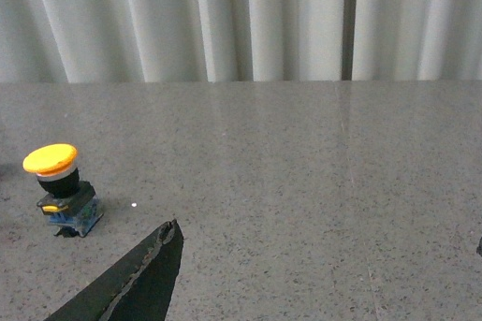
How far is the yellow cap @ (50, 160) laterally from where the fingertips are? Report lengths in cm. A rough figure will do.
Left 20 centimeters

What is the remaining forward travel for the fingers to reach the yellow cap @ (50, 160)? Report lengths in cm. A rough figure will do.
Approx. 17 centimeters

